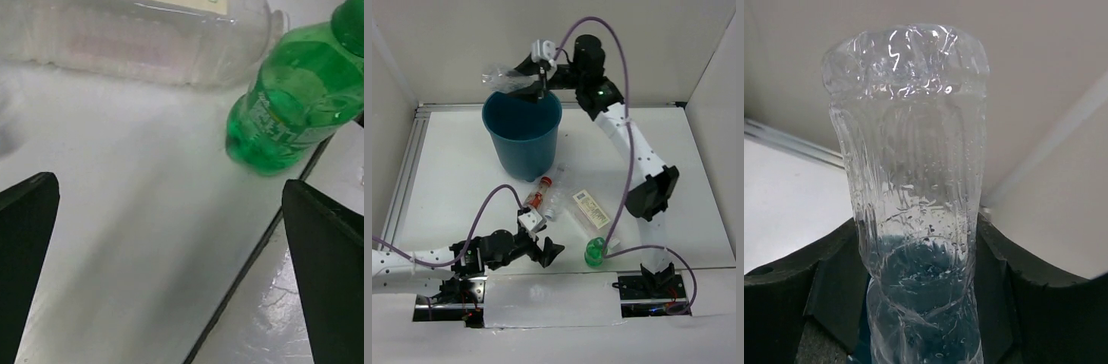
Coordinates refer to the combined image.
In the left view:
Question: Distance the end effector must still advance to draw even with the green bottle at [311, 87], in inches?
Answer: 3.2 inches from the fingertips.

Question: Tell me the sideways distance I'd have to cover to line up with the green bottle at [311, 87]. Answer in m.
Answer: My estimate is 0.073 metres right.

